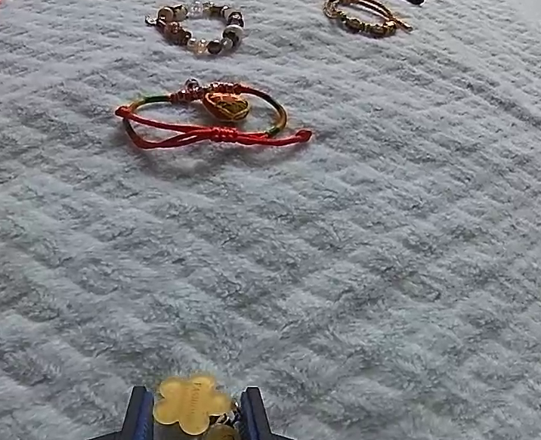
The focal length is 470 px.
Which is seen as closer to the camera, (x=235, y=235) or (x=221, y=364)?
(x=221, y=364)

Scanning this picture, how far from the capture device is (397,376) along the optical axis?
0.137m

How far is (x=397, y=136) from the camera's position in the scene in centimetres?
21.9

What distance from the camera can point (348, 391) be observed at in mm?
132

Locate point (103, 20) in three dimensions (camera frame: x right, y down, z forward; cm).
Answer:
(-10.3, -13.6, 27.4)

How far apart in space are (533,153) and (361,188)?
0.422 feet

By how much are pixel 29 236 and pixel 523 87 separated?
1.076 ft

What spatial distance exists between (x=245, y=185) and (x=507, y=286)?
0.369 feet

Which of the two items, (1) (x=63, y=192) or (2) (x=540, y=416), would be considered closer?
(2) (x=540, y=416)

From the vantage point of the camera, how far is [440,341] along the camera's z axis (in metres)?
0.148

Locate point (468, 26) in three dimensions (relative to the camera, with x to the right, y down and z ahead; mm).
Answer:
(178, -175, 360)

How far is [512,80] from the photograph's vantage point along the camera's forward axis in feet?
0.986

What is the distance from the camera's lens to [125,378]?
0.123 meters

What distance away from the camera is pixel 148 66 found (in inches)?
9.14

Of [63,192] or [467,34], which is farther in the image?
[467,34]

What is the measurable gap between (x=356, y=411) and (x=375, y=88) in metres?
0.182

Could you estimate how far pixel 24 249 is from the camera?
0.484ft

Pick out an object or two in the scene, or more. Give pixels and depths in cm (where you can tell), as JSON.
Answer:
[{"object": "pendant", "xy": [213, 115], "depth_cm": 20.8}, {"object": "beaded bracelet", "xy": [203, 29]}, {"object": "yellow flower charm", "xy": [189, 401], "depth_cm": 11.2}]
